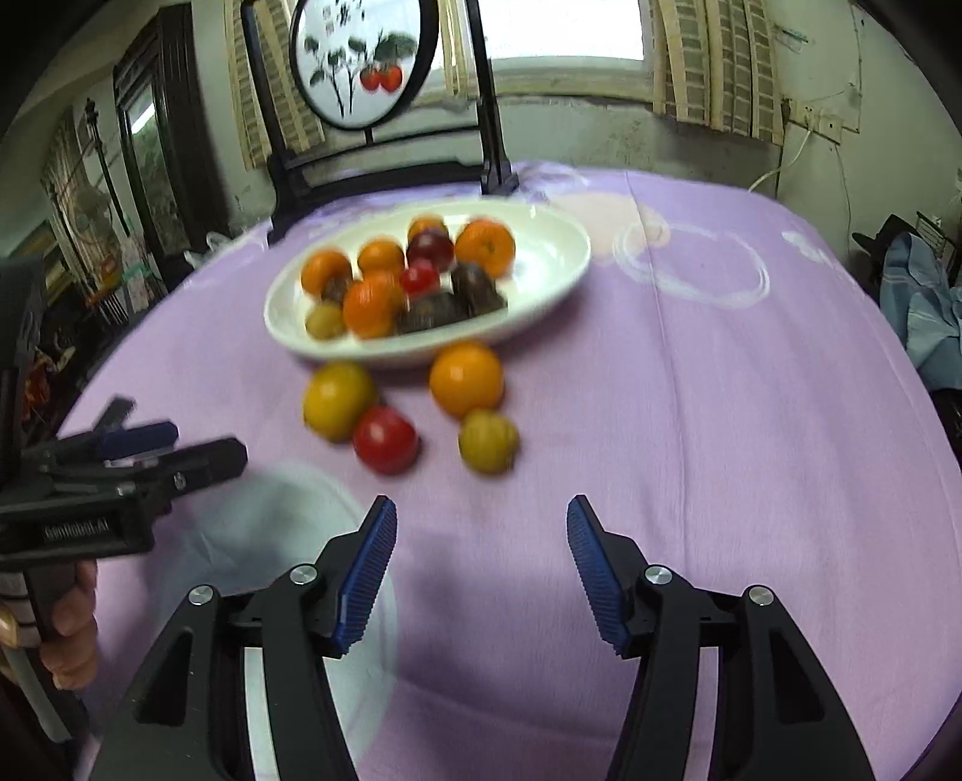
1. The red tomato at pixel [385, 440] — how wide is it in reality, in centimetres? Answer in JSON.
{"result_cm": 3.2}
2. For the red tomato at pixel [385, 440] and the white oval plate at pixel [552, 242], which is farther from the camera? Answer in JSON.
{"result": "white oval plate"}
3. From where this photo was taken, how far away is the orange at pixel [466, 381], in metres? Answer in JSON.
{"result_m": 0.175}
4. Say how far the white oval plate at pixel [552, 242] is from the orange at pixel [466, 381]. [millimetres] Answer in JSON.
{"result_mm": 178}
